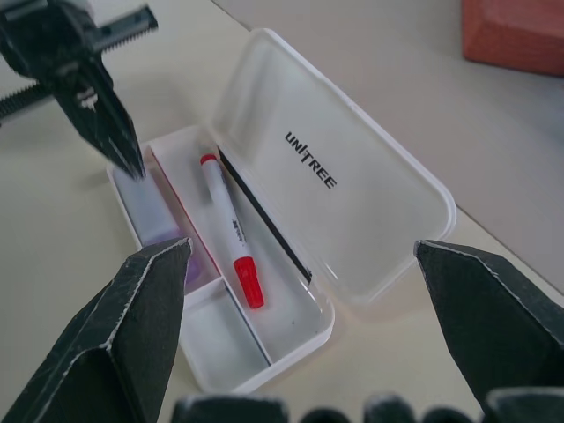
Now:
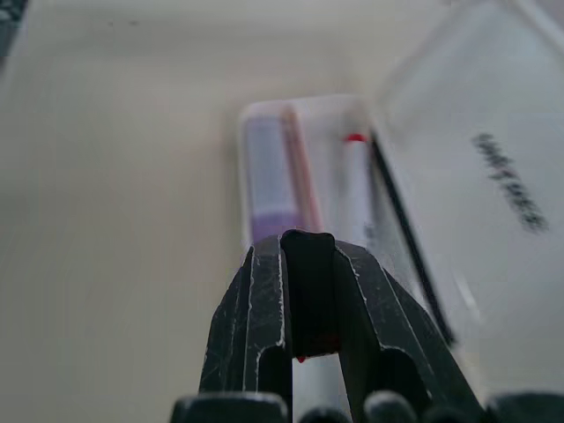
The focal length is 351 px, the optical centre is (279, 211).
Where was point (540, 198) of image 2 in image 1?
[328, 166]
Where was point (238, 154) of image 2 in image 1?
[116, 199]
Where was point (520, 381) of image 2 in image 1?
[352, 284]
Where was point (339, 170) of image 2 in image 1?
[203, 186]
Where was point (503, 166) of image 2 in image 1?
[303, 151]
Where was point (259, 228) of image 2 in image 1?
hidden
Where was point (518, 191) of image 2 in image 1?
[317, 165]
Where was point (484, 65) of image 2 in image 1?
[275, 86]
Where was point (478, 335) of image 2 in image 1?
[324, 267]
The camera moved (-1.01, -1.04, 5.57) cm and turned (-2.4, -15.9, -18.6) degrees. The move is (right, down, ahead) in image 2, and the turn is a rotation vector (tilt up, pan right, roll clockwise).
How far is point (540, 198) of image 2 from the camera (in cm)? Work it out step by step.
Same point in image 1: (328, 166)
Lens distortion: small
With the camera's turn undone = (328, 166) rotated by (2.4, 15.9, 18.6) degrees = (449, 183)
Shift in x = 449 - 540 = -91 px
Pixels from centre = 449 - 279 = 170 px
Depth = (focal length × move right - pixels from centre × move ahead) / shift = (351 × (-1.01) - 170 × 5.57) / (-91) = (-354.51 - 946.9) / (-91) = -1301.41 / (-91) = 14.3 cm
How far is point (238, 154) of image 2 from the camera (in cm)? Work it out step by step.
Same point in image 1: (116, 199)
Lens distortion: small
With the camera's turn undone = (116, 199) rotated by (2.4, 15.9, 18.6) degrees = (235, 153)
Shift in x = 235 - 238 = -3 px, too small to triangulate
Depth by eye ≈ 23.1 cm
